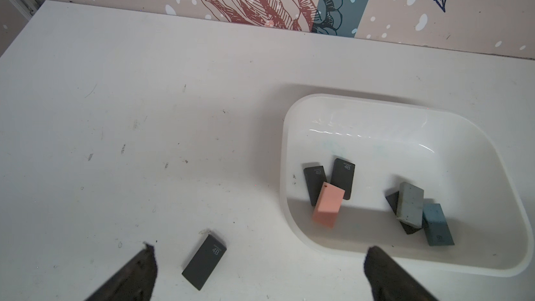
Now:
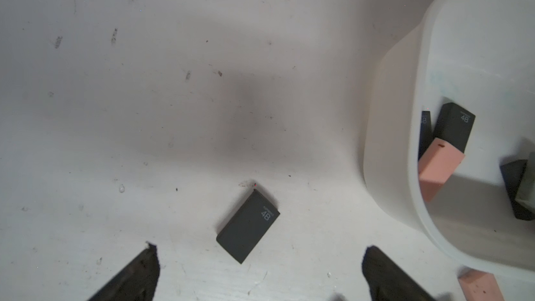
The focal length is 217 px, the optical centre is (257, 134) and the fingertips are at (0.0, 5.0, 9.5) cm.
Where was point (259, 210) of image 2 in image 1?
[210, 247]
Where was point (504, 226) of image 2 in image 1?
[398, 241]
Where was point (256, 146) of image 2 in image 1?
[210, 205]
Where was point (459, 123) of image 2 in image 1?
[343, 170]
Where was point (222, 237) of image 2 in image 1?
[185, 272]
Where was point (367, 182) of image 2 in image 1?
[285, 219]
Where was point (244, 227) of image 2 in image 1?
[200, 262]
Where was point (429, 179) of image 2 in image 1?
[325, 211]
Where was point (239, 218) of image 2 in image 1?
[197, 255]
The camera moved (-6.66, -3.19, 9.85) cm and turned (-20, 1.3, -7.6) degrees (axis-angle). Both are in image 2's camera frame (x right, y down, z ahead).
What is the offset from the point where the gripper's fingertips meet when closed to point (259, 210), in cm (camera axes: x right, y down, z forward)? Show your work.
In image 1: (210, 247)
Lens distortion: small
Corrected for the turn = (210, 247) rotated by (20, -1.3, 7.6) degrees = (201, 157)
Shift in x = 201 − 259 = -58 px
Pixels from centre = 201 − 257 = -56 px
Depth = (focal length × move right − pixels from centre × move ahead) / shift = (217 × (-6.66) − (-56) × 9.85) / (-58) = (-1445.22 − (-551.6)) / (-58) = -893.62 / (-58) = 15.4 cm
Right of the camera ≈ 0.1 cm
Down from the camera ≈ 5.1 cm
Offset = (right, down, depth) − fingertips = (0.1, 5.1, 15.4) − (0.0, 5.0, 9.5) = (0.1, 0.1, 5.9) cm
Between the fingers? no
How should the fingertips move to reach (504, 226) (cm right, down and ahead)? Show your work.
In image 1: (398, 241)
Lens distortion: small
Corrected for the turn = (398, 241) rotated by (20, -1.3, 7.6) degrees = (368, 172)
Shift in x = 368 − 504 = -136 px
Pixels from centre = 368 − 257 = 111 px
Depth = (focal length × move right − pixels from centre × move ahead) / shift = (217 × (-6.66) − 111 × 9.85) / (-136) = (-1445.22 − 1093.35) / (-136) = -2538.57 / (-136) = 18.7 cm
Right of the camera ≈ 21.4 cm
Down from the camera ≈ 7.5 cm
Offset = (right, down, depth) − fingertips = (21.4, 7.5, 18.7) − (0.0, 5.0, 9.5) = (21.4, 2.5, 9.2) cm
Between the fingers? no
